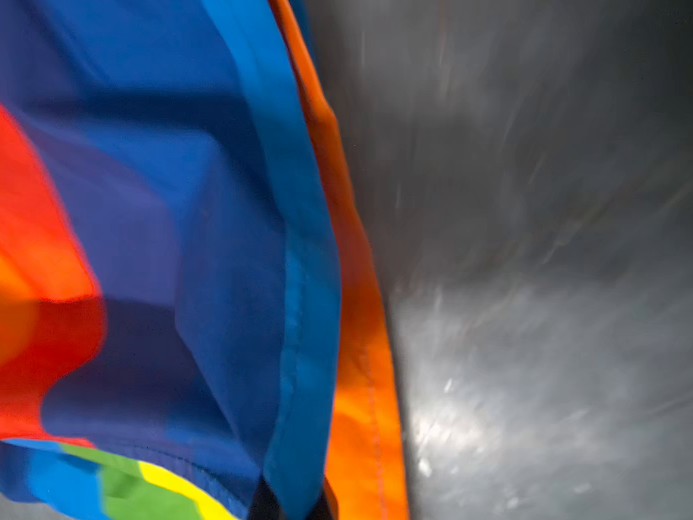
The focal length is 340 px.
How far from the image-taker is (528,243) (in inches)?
5.23

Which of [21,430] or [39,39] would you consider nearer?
[39,39]

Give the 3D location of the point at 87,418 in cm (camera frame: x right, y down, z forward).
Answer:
(-11.6, 6.7, 13.3)

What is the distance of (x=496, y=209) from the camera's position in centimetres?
13.4

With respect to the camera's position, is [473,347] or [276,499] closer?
[276,499]

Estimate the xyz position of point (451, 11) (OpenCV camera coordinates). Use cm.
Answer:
(3.5, -8.1, 12.8)

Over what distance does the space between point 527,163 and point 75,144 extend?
0.17 metres

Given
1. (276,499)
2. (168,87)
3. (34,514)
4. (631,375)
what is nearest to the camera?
(276,499)

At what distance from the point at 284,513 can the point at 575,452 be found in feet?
0.40

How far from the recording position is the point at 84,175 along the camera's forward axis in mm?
127

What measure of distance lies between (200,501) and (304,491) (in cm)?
14.0

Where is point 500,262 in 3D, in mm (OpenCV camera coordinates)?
(55, 1, 136)

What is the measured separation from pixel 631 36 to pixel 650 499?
14.4 centimetres

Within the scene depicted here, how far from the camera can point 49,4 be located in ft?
0.36

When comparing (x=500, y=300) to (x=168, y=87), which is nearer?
(x=168, y=87)

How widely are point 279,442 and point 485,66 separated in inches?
5.14

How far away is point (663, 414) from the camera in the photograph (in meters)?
0.13

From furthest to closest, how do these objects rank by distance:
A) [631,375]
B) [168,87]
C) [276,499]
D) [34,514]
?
[34,514] → [631,375] → [168,87] → [276,499]

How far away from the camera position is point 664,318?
12.7 centimetres

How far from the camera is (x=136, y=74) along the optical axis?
0.11 meters

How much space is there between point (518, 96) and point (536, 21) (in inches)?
0.83

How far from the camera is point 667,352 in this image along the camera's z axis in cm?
12.8

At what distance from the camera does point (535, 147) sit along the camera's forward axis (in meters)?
0.13
